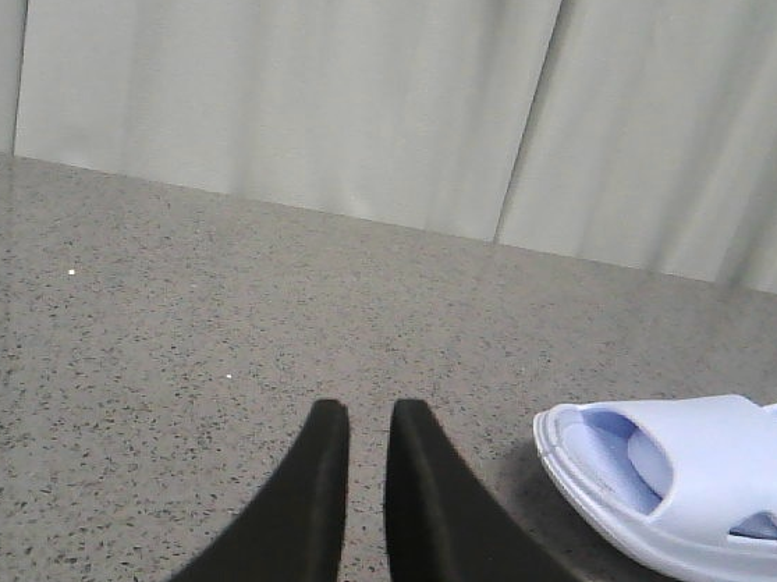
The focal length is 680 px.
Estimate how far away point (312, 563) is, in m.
0.069
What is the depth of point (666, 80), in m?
0.664
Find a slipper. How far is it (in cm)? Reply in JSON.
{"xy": [698, 486], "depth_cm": 28.5}
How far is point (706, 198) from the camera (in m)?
0.705
